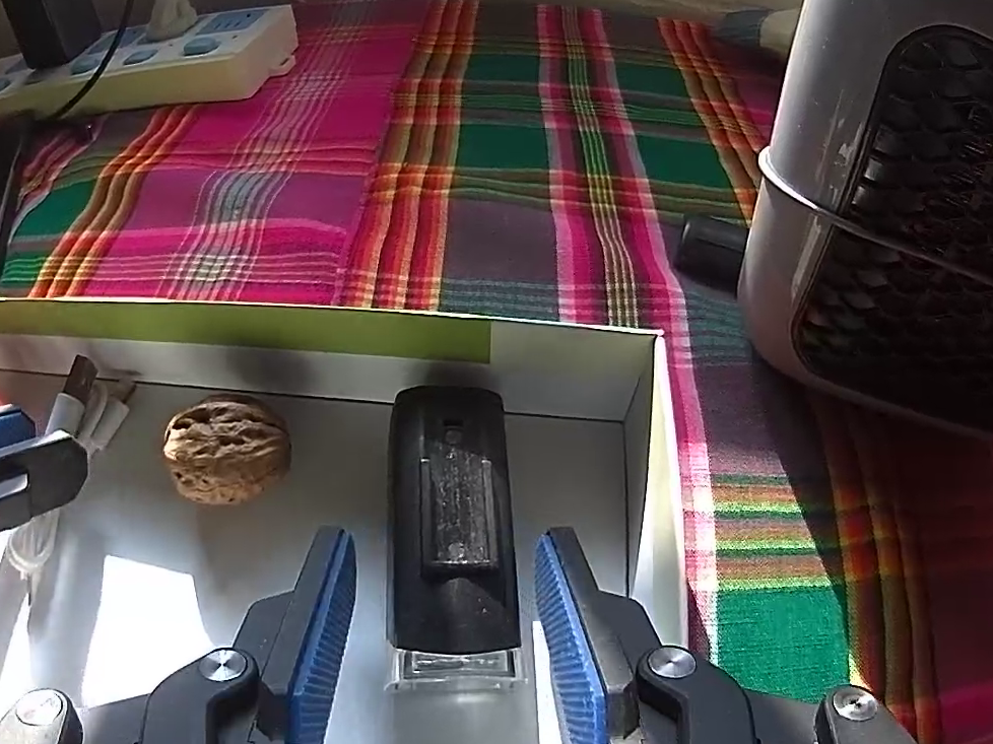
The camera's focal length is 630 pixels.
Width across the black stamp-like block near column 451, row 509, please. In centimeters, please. 2.5 centimeters
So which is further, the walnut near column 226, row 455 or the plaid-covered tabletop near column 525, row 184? the plaid-covered tabletop
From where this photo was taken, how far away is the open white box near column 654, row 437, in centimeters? 12.5 centimeters
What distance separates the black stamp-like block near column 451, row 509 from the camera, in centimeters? 12.4 centimeters
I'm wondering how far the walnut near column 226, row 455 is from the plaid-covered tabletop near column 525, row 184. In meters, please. 0.153 meters
